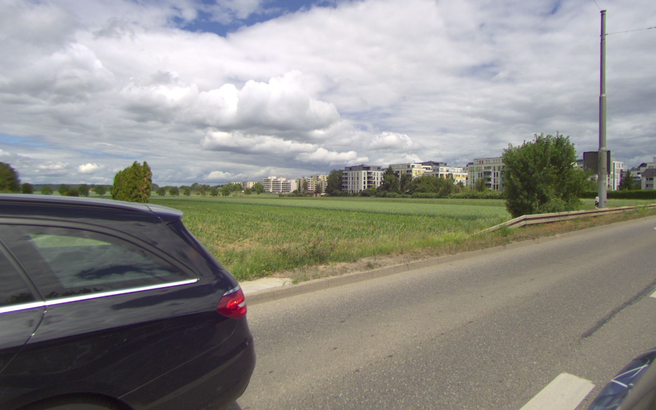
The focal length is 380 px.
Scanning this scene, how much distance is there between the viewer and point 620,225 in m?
16.5

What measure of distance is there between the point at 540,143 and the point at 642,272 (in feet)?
27.6

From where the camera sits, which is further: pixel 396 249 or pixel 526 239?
pixel 526 239

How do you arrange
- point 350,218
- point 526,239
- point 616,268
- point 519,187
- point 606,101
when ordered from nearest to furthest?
1. point 616,268
2. point 526,239
3. point 519,187
4. point 606,101
5. point 350,218

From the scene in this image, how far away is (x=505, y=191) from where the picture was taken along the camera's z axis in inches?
632

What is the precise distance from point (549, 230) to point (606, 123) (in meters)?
12.4

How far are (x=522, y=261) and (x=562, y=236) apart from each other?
18.0ft

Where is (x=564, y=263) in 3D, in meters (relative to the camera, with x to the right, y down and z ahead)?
(4.83, 1.15, 8.03)

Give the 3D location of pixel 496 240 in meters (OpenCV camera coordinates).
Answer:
(4.22, 0.85, 9.80)

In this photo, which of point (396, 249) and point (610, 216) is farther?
point (610, 216)

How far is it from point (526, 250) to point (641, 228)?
31.4 feet

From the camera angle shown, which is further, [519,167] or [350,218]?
[350,218]

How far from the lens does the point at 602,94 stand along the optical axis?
20459mm

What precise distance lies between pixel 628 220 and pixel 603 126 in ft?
17.2

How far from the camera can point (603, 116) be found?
2049 centimetres

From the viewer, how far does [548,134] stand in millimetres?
14747

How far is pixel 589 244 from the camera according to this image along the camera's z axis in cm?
1080

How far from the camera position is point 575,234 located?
523 inches

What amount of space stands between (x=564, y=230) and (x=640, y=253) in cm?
324

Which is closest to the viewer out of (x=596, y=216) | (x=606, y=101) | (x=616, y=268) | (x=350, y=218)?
(x=616, y=268)

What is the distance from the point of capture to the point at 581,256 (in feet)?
29.2

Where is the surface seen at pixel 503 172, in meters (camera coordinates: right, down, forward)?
(7.39, -1.35, 16.37)

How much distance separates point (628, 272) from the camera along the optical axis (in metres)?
7.35
